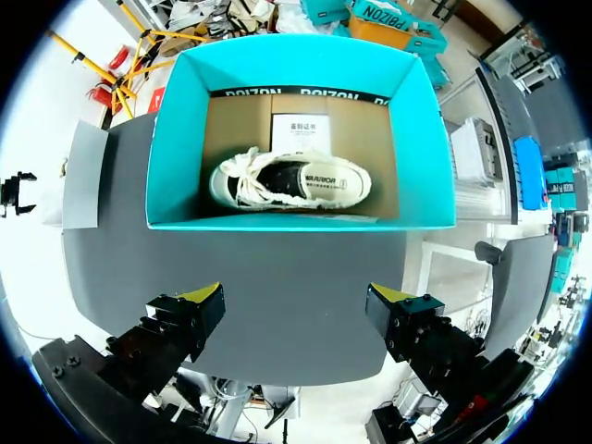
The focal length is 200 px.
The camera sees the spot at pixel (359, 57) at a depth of 0.225 m.
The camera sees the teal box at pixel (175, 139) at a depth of 0.240 m.
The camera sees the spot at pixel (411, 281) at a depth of 0.785 m.
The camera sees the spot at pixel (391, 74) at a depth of 0.248 m.
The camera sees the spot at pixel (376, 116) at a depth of 0.340 m.
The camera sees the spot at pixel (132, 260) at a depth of 0.345 m.
